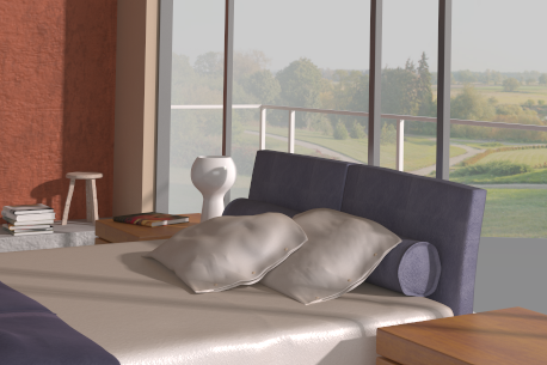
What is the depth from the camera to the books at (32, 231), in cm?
685.1
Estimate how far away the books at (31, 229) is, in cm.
685.7
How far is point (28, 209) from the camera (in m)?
6.85
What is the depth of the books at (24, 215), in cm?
685.4
